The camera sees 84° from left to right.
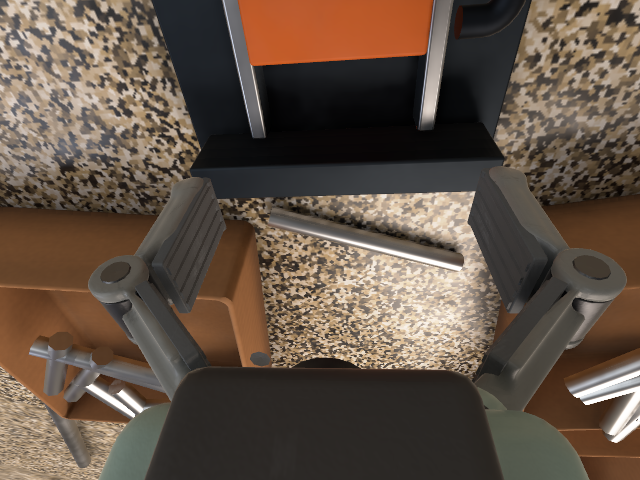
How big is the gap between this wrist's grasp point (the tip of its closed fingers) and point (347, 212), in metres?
0.18

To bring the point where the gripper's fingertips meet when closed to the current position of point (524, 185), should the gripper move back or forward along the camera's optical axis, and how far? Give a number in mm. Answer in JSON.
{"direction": "back", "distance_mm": 22}

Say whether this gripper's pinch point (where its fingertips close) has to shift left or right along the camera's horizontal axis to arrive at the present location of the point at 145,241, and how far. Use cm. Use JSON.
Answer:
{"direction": "left", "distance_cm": 6.1}

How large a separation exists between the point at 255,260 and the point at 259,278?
1.29 inches

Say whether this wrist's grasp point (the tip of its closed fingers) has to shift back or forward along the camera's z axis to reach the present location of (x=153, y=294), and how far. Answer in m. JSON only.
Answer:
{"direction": "back", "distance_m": 0.044}

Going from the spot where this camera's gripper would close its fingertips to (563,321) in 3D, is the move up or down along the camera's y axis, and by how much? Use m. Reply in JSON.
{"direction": "down", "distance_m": 0.035}

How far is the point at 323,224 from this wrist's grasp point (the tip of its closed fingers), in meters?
0.17

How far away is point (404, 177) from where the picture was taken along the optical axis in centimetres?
20.5

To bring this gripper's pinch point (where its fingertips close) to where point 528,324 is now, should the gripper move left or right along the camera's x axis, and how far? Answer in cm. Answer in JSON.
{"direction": "right", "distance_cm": 3.7}

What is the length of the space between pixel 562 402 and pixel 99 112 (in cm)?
53.5

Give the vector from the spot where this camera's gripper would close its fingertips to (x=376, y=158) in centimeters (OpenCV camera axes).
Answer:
(2.4, -3.1, 6.7)

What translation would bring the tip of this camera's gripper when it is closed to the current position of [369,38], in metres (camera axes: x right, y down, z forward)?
(0.013, -0.071, 0.018)

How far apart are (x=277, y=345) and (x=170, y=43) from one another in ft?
1.20

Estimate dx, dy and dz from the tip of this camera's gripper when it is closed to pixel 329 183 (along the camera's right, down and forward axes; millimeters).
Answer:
(-3, -18, 75)

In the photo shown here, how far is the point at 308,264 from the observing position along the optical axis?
35.9cm

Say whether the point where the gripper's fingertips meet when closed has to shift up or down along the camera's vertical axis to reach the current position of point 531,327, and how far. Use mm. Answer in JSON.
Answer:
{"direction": "down", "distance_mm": 35}

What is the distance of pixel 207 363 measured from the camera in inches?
3.33

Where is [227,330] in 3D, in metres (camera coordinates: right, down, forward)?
(-0.115, 0.112, 0.442)

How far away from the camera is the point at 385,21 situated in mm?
148

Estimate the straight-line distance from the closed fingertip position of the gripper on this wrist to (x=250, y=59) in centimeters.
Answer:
8.2
